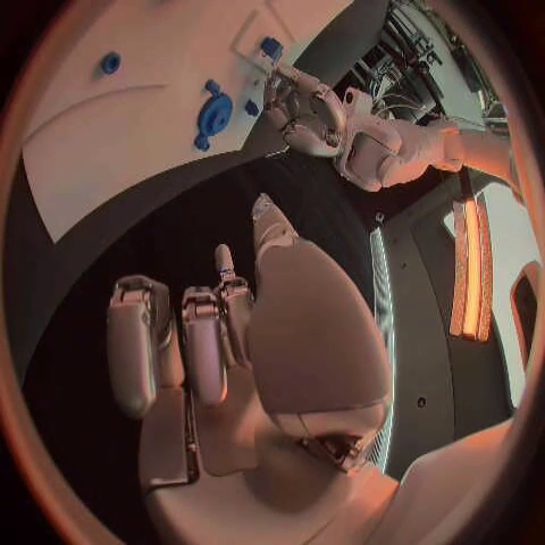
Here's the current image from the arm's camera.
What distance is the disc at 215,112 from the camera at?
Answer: about 16.6 centimetres
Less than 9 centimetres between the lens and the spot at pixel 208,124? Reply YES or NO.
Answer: NO
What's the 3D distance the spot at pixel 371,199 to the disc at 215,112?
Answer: about 266.9 centimetres
